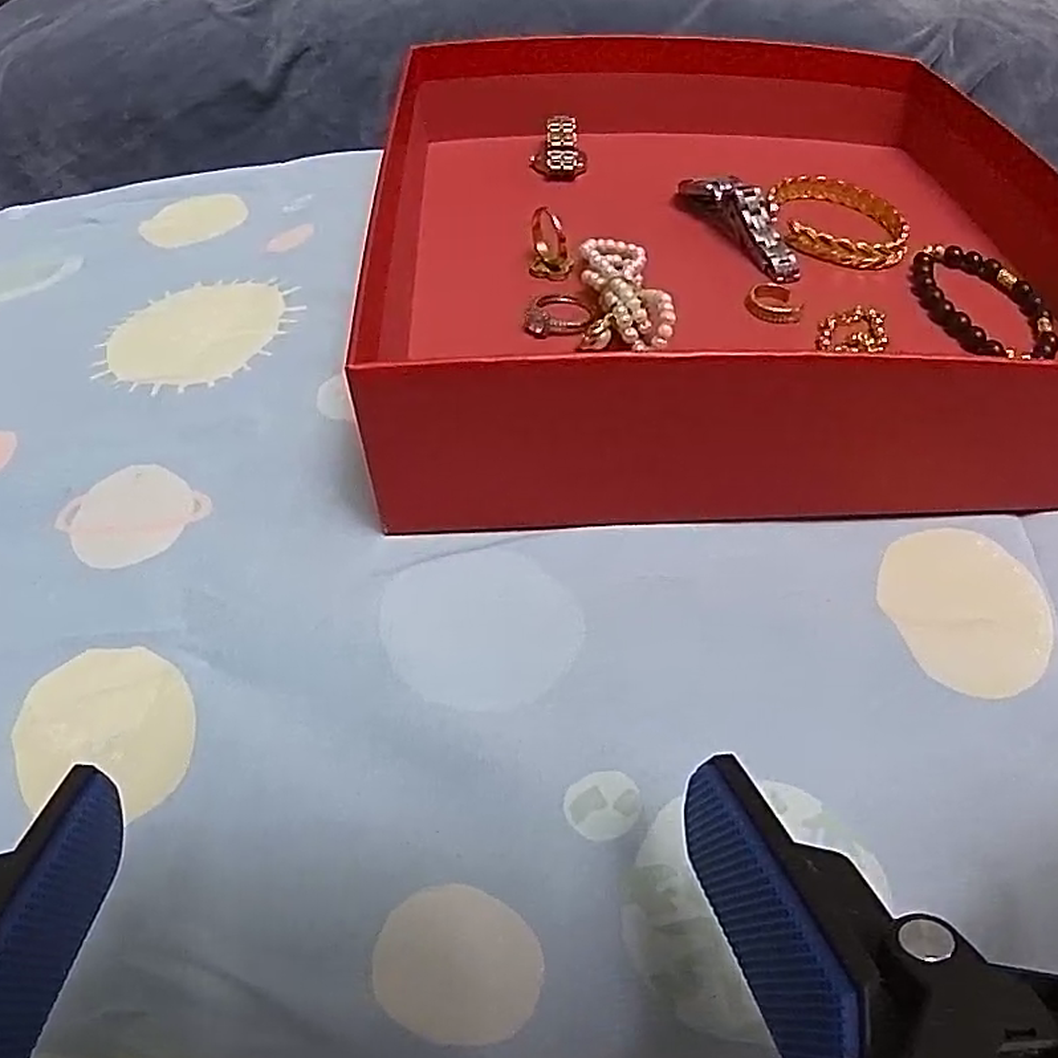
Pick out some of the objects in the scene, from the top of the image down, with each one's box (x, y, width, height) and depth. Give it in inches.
gold ring: [530, 114, 57, 68], 11.7 in
gold ring: [769, 175, 141, 95], 9.4 in
gold ring: [529, 207, 44, 73], 9.9 in
white pearl bracelet: [579, 239, 96, 111], 8.5 in
gold ring: [745, 284, 57, 39], 9.2 in
gold ring: [815, 305, 73, 48], 8.8 in

